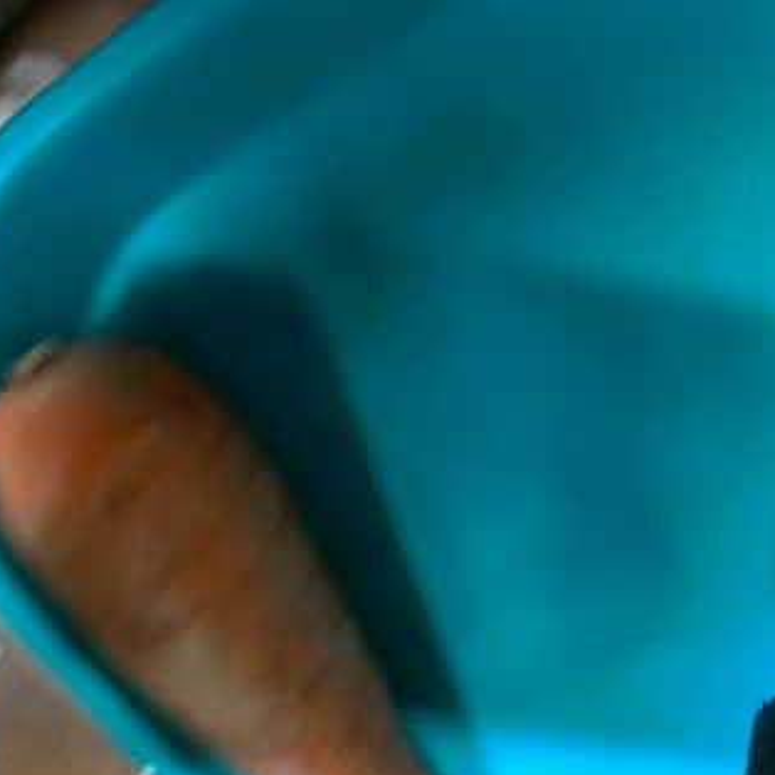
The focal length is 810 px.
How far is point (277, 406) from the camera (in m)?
0.107
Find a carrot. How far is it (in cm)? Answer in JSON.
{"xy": [146, 517], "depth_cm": 8.4}
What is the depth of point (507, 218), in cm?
9.3
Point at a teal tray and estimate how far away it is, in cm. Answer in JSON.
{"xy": [650, 285], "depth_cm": 9.5}
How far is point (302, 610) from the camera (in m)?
0.095
